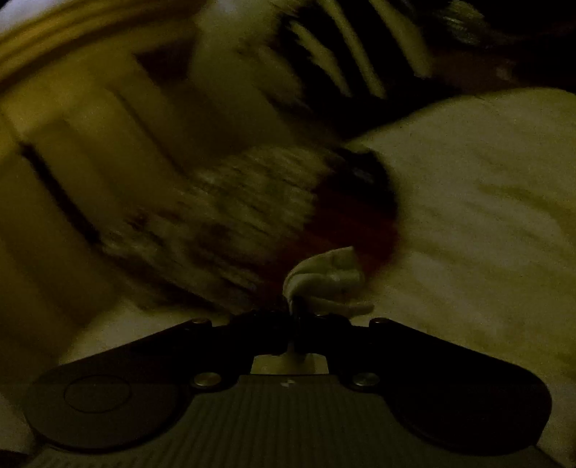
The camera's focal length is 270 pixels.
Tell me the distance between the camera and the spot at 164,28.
68.1 inches from the camera.

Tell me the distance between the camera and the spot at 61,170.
45.2 inches from the camera.

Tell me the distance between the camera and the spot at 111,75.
55.8 inches from the camera.

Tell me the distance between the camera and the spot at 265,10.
61.1 inches from the camera.

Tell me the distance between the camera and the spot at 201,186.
21.3 inches from the camera.

